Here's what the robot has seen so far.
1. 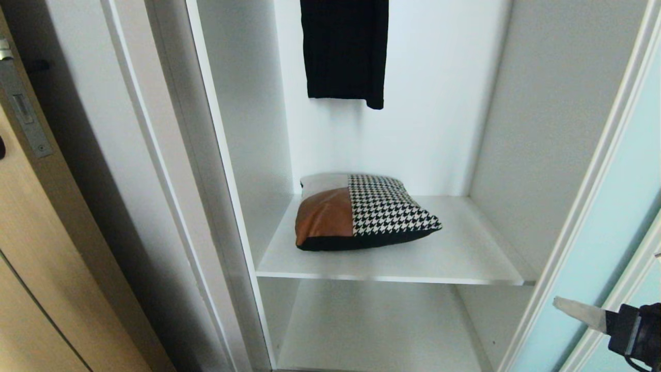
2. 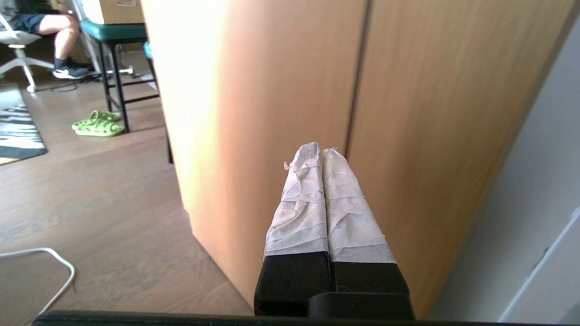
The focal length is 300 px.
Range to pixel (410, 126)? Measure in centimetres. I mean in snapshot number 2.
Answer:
32.3 cm
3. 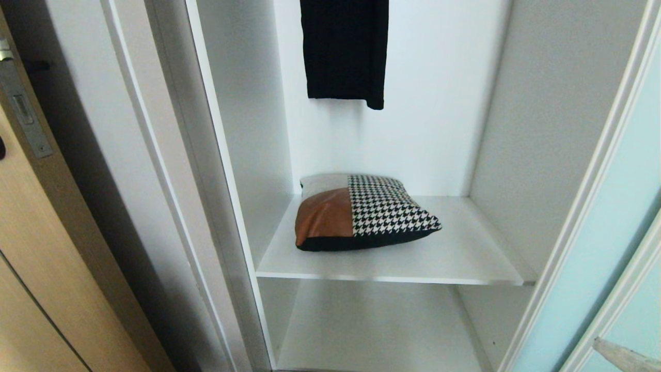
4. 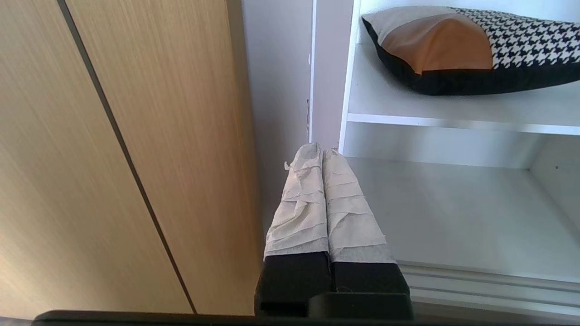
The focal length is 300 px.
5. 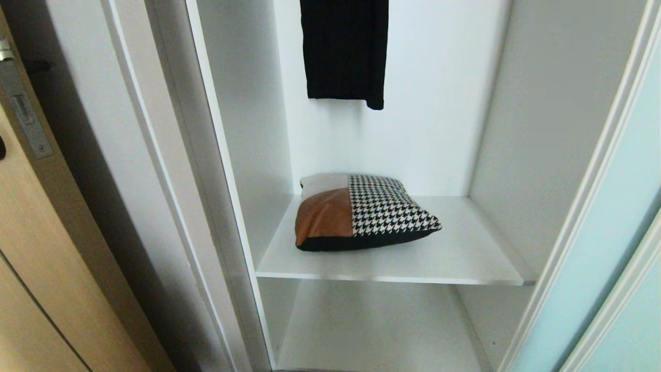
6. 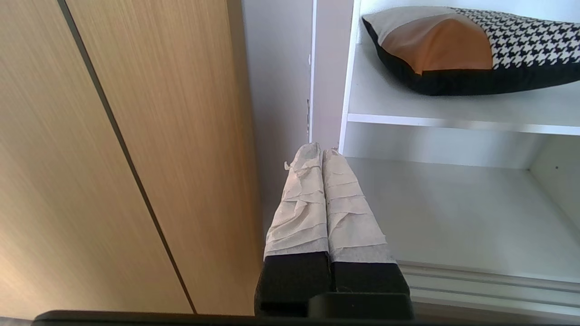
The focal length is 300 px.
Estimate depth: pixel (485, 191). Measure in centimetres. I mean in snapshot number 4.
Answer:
107.3 cm
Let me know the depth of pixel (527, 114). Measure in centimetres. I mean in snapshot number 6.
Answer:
57.3 cm
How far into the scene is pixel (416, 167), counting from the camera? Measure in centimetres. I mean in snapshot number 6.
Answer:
118.5 cm
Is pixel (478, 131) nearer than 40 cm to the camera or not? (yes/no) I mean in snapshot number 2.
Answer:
Yes
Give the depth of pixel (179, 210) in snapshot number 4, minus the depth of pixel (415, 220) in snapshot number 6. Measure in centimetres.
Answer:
-55.1 cm
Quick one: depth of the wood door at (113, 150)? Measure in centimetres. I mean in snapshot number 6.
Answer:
34.0 cm
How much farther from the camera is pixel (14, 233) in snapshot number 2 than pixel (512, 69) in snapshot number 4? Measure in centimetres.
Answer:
82.9 cm
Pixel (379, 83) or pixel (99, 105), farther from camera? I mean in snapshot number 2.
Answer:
Pixel (99, 105)
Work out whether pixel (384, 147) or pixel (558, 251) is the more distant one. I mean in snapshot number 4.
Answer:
Pixel (384, 147)
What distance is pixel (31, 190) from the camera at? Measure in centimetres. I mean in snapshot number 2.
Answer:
166.5 cm
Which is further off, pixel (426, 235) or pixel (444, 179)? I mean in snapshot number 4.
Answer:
Pixel (444, 179)
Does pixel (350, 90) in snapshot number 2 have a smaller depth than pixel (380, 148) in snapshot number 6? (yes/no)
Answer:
Yes
